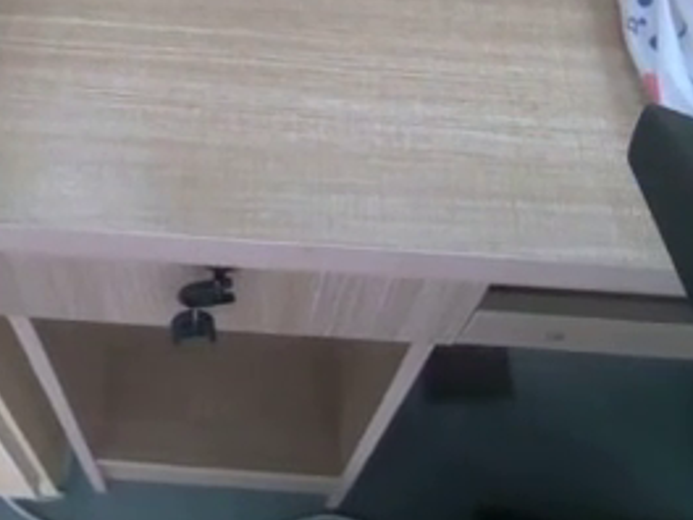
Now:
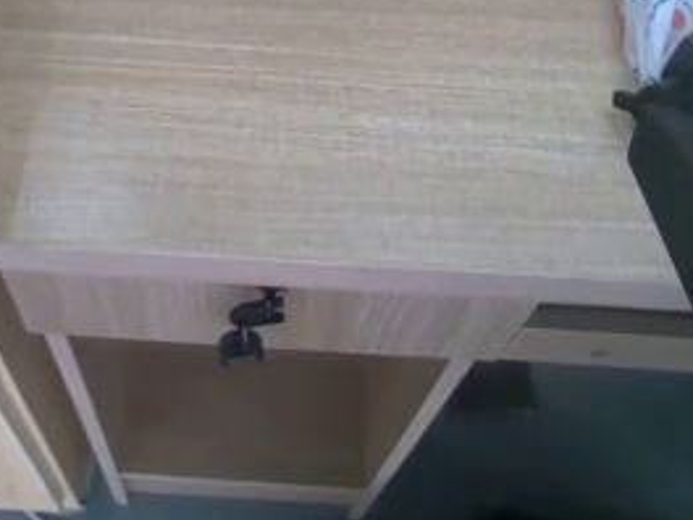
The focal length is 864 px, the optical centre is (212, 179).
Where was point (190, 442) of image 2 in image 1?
[166, 430]
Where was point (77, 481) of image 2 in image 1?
[53, 468]
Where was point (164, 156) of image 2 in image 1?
[114, 136]
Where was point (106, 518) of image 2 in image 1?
[84, 505]
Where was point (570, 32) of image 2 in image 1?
[525, 17]
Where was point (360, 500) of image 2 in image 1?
[337, 488]
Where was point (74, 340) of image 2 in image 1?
[36, 322]
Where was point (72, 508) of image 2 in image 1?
[49, 494]
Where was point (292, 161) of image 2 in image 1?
[242, 142]
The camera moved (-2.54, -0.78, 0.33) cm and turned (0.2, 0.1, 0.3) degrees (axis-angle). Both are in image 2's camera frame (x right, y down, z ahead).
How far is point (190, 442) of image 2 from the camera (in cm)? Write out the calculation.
In image 1: (166, 430)
Lens distortion: small
With the camera's turn undone = (166, 430) rotated by (-0.2, -0.1, -0.3) degrees = (166, 434)
Disparity in x = 166 - 190 = -24 px
Pixels from centre = 166 - 212 = -46 px
Depth = (focal length × move right - pixels from centre × move ahead) / disparity = (864 × (-2.54) - (-46) × 0.33) / (-24) = (-2194.56 - (-15.18)) / (-24) = -2179.38 / (-24) = 90.8 cm
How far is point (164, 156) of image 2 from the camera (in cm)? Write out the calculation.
In image 1: (114, 136)
Lens distortion: small
With the camera's turn undone = (114, 136) rotated by (-0.2, -0.1, -0.3) degrees = (112, 140)
Disparity in x = 112 - 164 = -52 px
Pixels from centre = 112 - 212 = -100 px
Depth = (focal length × move right - pixels from centre × move ahead) / disparity = (864 × (-2.54) - (-100) × 0.33) / (-52) = (-2194.56 - (-33)) / (-52) = -2161.56 / (-52) = 41.6 cm
